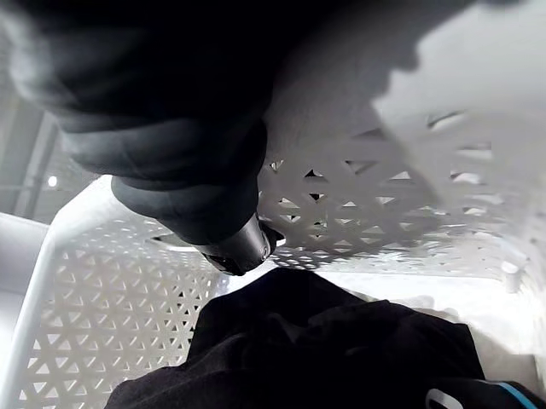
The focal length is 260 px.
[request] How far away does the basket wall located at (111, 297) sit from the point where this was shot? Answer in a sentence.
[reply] The camera is separated from the basket wall located at (111, 297) by 21.6 cm.
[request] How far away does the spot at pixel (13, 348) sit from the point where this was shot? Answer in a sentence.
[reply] The camera is separated from the spot at pixel (13, 348) by 16.9 cm.
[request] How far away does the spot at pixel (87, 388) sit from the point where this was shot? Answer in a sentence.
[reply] The camera is separated from the spot at pixel (87, 388) by 19.4 cm.
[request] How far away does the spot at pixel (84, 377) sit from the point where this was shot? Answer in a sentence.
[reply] The camera is separated from the spot at pixel (84, 377) by 19.4 cm.
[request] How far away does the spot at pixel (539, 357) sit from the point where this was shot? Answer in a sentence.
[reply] The camera is separated from the spot at pixel (539, 357) by 13.4 cm.
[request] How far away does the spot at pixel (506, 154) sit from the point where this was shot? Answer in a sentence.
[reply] The camera is separated from the spot at pixel (506, 154) by 6.5 cm.
